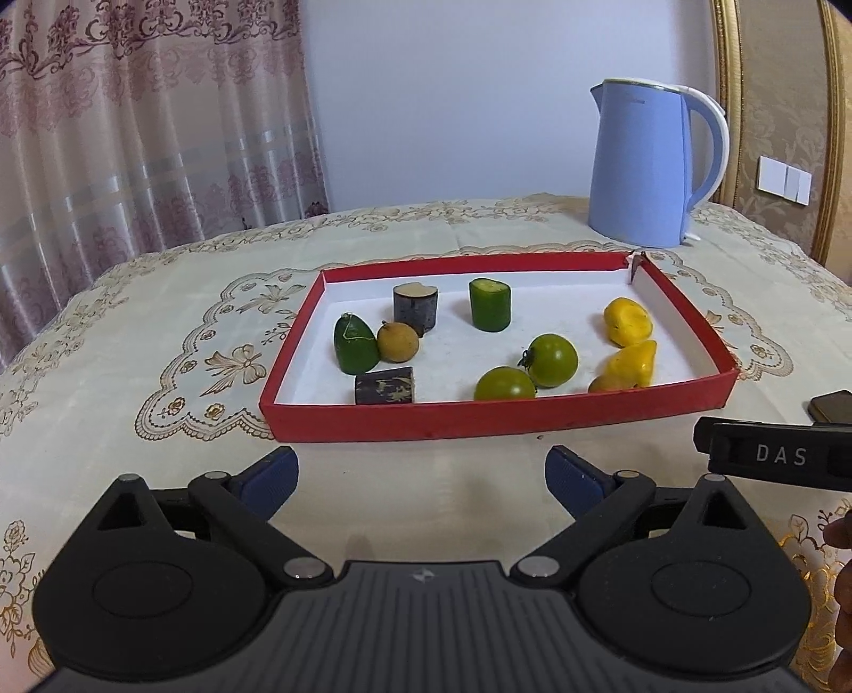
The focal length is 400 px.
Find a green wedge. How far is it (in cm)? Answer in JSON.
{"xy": [353, 344], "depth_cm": 27.7}
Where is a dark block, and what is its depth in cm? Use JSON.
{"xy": [385, 387], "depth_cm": 22.5}
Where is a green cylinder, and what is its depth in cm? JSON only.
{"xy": [490, 304], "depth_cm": 30.5}
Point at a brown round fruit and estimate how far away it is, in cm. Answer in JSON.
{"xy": [398, 341], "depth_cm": 28.2}
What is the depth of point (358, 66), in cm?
102.6
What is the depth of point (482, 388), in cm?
22.9
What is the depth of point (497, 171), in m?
1.143
